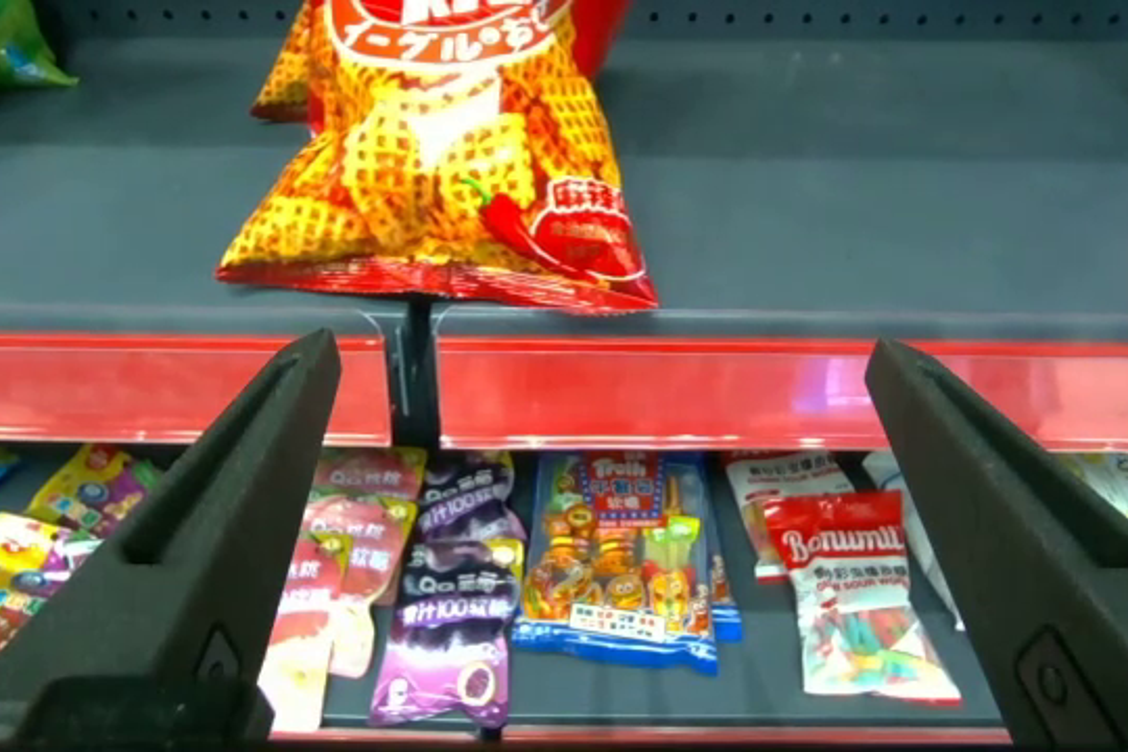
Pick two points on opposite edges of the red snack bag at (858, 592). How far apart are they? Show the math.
Actual span ≈ 17.3 cm
Opposite edges: (836, 496), (882, 693)
Span in pixels = √((882 - 836)² + (693 - 496)²) = 202 px
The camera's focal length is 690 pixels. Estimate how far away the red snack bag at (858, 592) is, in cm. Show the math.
Distance from the camera = focal length · actual span / span in pixels = 690 · 17.3 / 202 = 59.1 cm
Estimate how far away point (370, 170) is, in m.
0.203
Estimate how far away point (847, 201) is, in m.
0.297
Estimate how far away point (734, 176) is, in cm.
31.2
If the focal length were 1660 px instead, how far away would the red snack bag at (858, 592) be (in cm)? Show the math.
Distance from the camera = focal length · actual span / span in pixels = 1660 · 17.3 / 202 = 142.2 cm
